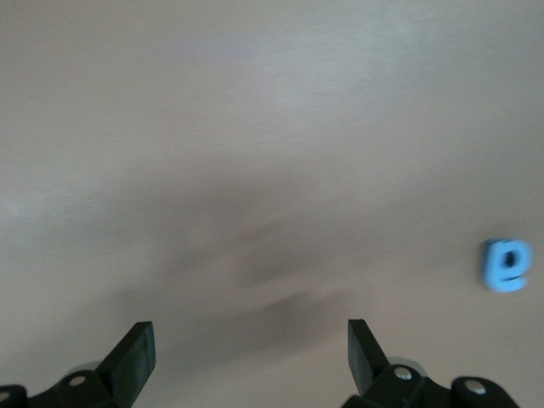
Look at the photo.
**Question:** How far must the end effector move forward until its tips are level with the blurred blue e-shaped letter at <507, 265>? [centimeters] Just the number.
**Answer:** 4.2

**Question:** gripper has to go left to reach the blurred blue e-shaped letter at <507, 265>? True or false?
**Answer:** false

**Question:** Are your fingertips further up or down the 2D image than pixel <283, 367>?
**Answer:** up

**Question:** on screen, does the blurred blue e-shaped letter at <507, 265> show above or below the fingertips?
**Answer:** above

